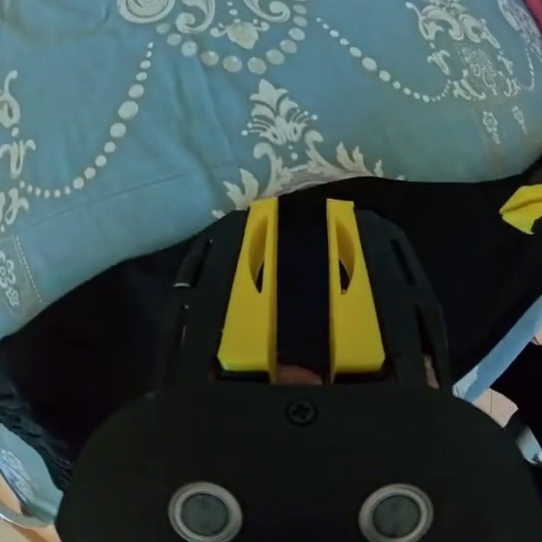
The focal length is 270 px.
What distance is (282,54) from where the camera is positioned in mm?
225

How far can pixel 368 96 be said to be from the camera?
0.820ft

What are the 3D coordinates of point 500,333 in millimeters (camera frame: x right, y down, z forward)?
(355, 121, 323)

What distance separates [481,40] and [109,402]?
0.788 metres

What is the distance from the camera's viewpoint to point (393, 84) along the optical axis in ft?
0.829

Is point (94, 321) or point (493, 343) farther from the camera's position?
point (493, 343)

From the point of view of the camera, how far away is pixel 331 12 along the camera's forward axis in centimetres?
22.3

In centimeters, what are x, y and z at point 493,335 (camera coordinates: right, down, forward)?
(33.4, 11.9, 32.0)

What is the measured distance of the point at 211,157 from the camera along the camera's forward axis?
0.763ft

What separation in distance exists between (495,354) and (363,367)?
45.3 centimetres

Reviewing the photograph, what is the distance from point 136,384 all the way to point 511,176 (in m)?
0.594

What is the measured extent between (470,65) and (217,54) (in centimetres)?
41.6

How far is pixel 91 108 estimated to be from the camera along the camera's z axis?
0.202 m

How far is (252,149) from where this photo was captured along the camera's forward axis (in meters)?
0.238

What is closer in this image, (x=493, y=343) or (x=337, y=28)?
(x=337, y=28)

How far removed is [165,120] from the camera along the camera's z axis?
21.9 cm

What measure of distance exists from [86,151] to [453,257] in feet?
1.419

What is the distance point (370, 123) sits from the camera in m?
0.256

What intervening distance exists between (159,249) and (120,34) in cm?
24.4

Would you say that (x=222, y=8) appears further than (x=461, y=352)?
No

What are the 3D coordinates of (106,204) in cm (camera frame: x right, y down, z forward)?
(-15.7, -5.5, 22.1)
